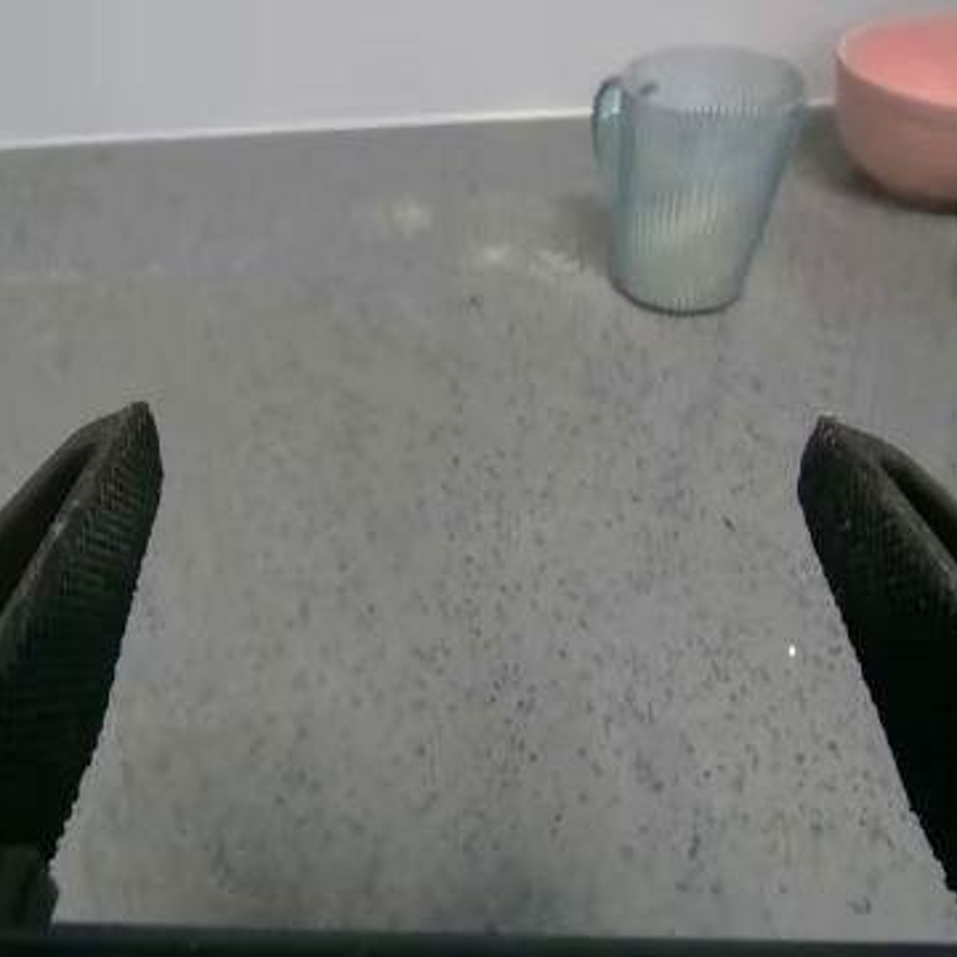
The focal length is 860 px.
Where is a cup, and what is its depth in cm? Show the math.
Location: (695, 174)
Endpoints: (602, 180), (780, 180)
Size in pixels = 780 - 602 = 178 px
True size ~ 8.5 cm
Distance = focal length * true size / size in pixels = 860 * 8.5 / 178 = 41.1 cm
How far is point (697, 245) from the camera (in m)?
0.416
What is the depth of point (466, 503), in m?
0.362
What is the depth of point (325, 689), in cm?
30.3
